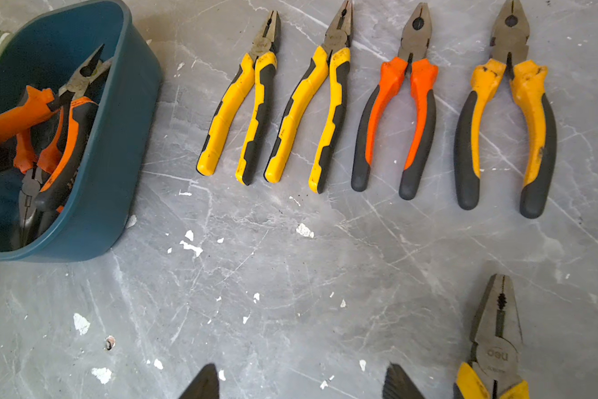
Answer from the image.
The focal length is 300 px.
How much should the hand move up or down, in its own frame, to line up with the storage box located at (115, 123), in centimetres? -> up 3
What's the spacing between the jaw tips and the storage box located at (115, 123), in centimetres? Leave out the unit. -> 26
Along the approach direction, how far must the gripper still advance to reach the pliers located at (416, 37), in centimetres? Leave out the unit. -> 22
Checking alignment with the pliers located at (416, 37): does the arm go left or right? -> right
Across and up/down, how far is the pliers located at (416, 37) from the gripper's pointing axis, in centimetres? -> right 10 and up 9
